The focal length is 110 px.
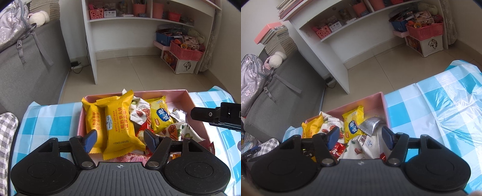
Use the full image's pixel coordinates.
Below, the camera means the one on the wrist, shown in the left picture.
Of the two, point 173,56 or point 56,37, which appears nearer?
point 56,37

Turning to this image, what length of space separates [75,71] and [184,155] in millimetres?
1069

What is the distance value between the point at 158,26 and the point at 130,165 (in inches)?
48.95

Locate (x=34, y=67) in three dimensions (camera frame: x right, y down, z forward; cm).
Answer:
(-40.4, -17.6, 39.0)

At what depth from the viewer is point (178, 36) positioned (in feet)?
2.504

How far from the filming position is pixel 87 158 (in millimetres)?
66

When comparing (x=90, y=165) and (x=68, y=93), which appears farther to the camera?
(x=68, y=93)

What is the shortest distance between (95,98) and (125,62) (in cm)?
88.9

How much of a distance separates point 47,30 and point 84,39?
1.442 feet

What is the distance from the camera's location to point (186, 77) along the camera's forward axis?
2.974 ft

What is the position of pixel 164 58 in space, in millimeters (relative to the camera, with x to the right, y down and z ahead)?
(464, -497, 1072)

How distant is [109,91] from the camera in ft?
2.590

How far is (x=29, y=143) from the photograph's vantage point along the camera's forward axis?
209mm

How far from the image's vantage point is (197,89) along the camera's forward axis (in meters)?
0.798

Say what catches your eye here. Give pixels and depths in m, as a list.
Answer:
- waffle sandwich packet [120, 127]: 0.176 m
- pink box [188, 102]: 0.241 m

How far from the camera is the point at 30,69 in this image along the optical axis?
363mm

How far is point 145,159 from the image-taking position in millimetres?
173
